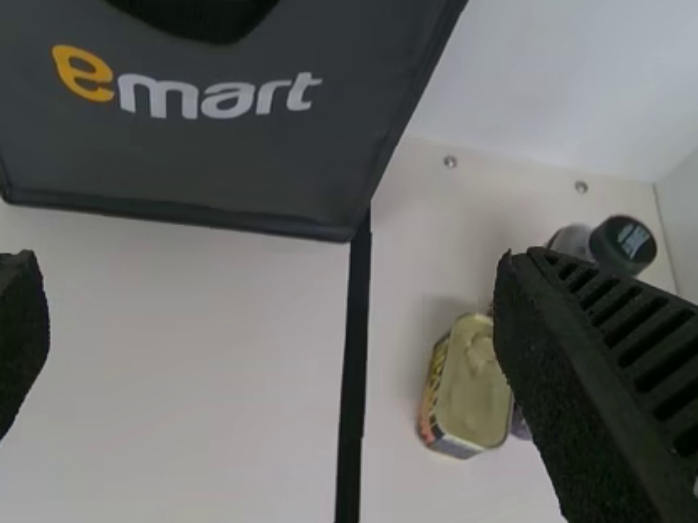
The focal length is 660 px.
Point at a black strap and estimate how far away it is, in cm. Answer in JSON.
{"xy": [200, 17], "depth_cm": 31.2}
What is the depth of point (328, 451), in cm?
48.3
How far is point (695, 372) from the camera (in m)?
0.078
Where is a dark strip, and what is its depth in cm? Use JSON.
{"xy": [356, 344], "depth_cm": 53.0}
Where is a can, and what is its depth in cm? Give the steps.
Position in the image: (463, 418)
Edges: (457, 456), (485, 316)
Apparent size = sqrt((485 - 457)**2 + (456 - 316)**2) = 143 px
Physical size ~ 10.6 cm
Distance from the camera = focal length * physical size / apparent size = 660 * 10.6 / 143 = 48.9 cm
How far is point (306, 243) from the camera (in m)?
0.568
